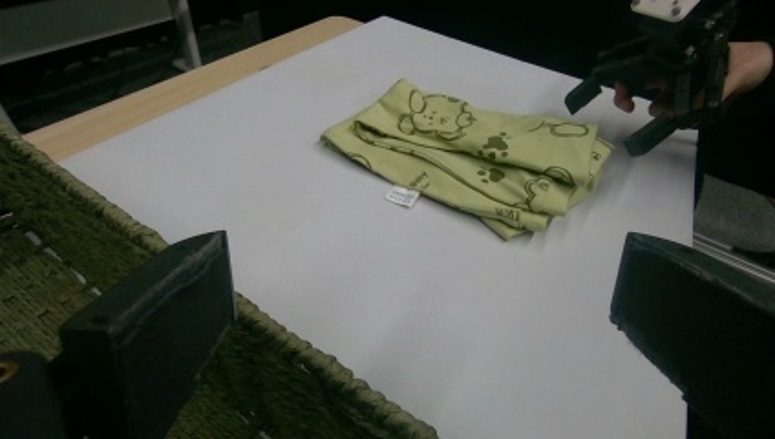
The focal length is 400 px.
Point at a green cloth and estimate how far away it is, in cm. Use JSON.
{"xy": [509, 167], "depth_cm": 37.2}
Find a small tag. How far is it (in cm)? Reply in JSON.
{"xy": [403, 196], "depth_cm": 35.3}
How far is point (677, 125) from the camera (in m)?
0.342
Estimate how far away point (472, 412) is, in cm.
23.1
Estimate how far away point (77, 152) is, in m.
0.386
